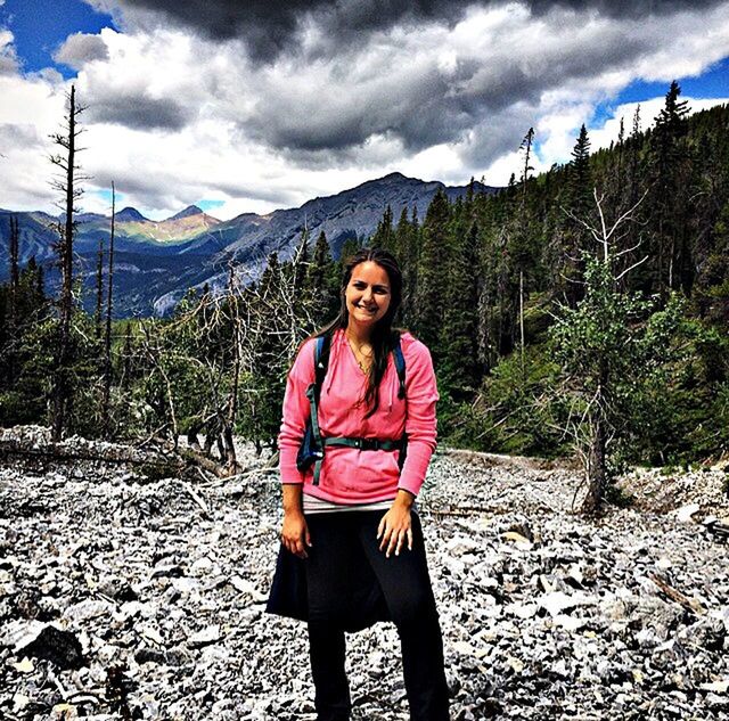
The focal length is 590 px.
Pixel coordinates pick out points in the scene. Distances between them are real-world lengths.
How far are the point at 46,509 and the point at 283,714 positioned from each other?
6.94 meters

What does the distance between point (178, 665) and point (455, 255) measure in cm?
5562

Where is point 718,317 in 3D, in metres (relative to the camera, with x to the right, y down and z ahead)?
(17.59, -2.15, 29.55)

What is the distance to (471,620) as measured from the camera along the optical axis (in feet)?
17.0

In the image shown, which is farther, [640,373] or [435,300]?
[435,300]

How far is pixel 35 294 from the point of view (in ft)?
168

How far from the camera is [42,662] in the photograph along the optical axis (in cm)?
424

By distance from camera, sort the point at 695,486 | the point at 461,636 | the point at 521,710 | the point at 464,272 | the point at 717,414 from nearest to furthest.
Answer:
the point at 521,710 → the point at 461,636 → the point at 695,486 → the point at 717,414 → the point at 464,272

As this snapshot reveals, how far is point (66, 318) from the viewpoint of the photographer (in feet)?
67.1

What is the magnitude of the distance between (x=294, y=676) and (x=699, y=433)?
2119cm

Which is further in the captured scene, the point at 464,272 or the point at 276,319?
the point at 464,272

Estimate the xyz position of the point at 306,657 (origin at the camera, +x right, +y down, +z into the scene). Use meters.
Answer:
(-0.44, 2.29, 4.58)

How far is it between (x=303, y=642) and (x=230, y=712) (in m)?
1.08

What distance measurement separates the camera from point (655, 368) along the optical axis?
11.8 meters

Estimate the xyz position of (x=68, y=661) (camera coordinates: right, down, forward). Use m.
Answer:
(-2.15, 2.19, 4.32)

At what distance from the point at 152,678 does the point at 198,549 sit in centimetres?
324

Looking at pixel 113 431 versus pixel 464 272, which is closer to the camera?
pixel 113 431

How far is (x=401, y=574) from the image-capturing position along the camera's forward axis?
2727 millimetres

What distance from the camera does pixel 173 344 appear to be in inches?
578

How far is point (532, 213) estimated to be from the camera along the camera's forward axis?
72500mm

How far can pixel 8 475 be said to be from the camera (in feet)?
37.1

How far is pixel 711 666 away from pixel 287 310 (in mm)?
10130

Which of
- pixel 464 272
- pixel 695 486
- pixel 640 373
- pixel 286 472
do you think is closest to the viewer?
pixel 286 472
